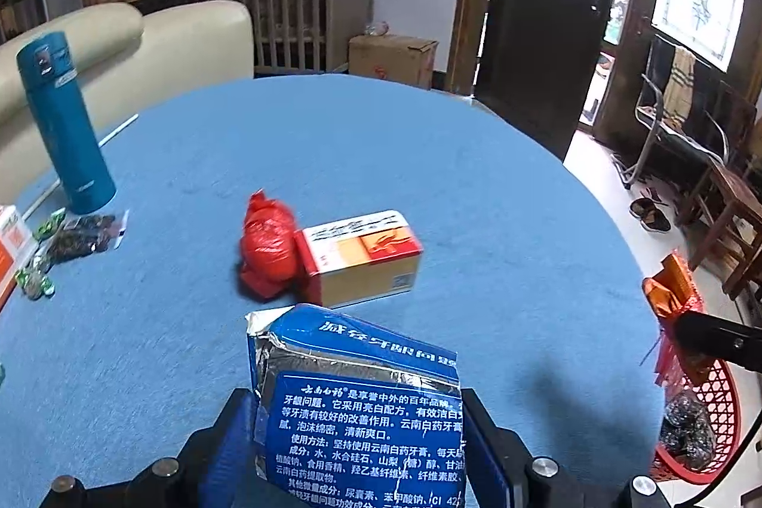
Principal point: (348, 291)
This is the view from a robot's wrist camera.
Query: Write the position of the blue packet relative to the camera as x, y, z, in inches, using the axes x right, y up, z forward.
Result: (0.1, -1.4, 4.2)
